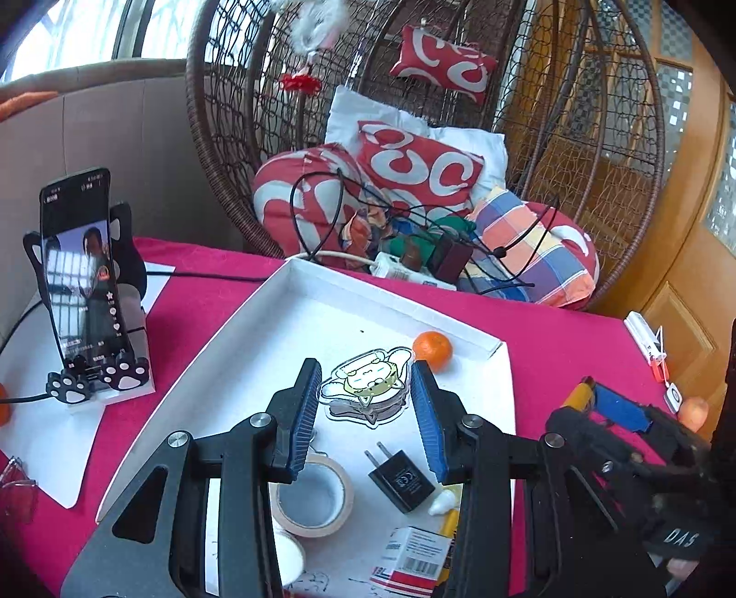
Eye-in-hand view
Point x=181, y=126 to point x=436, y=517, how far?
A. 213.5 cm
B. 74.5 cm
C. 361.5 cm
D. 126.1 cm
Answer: B.
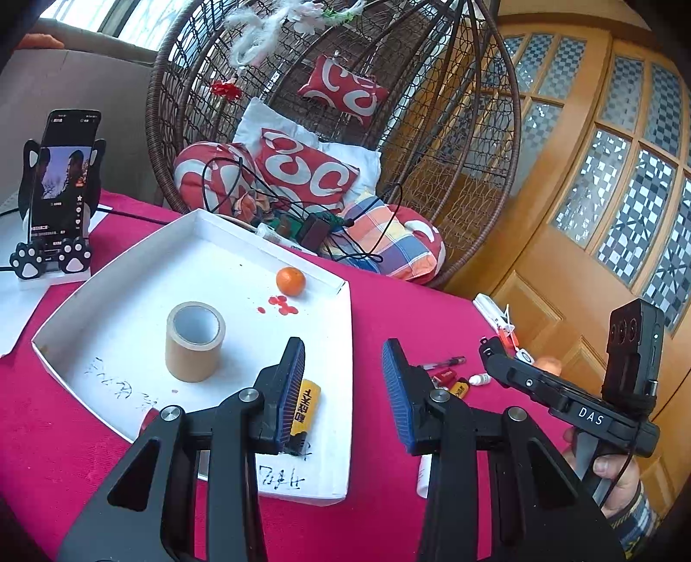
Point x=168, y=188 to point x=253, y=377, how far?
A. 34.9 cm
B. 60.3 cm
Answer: A.
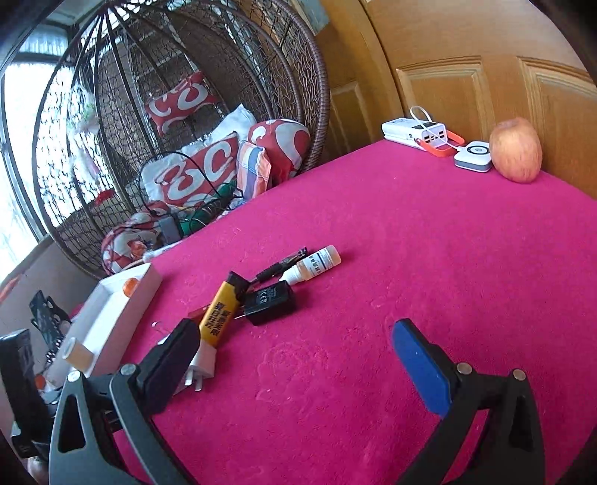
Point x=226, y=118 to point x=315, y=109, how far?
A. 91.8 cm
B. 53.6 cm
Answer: B.
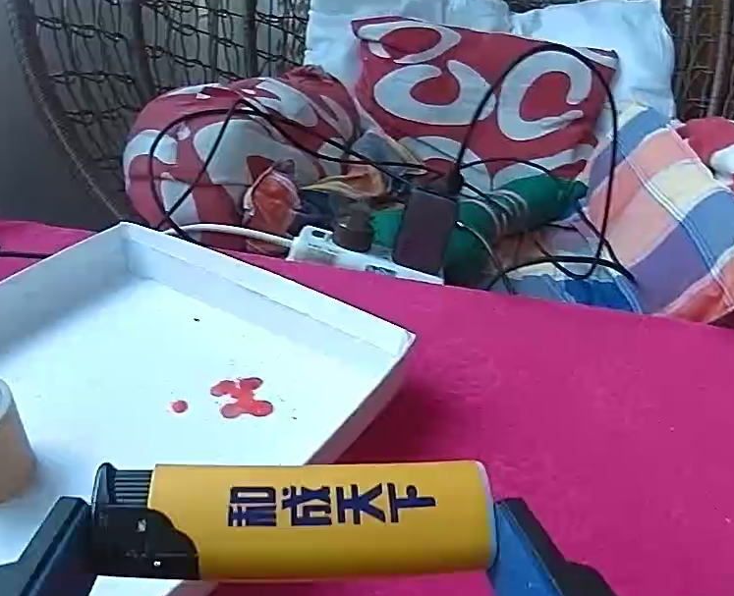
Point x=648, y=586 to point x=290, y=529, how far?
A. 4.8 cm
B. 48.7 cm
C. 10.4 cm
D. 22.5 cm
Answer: D.
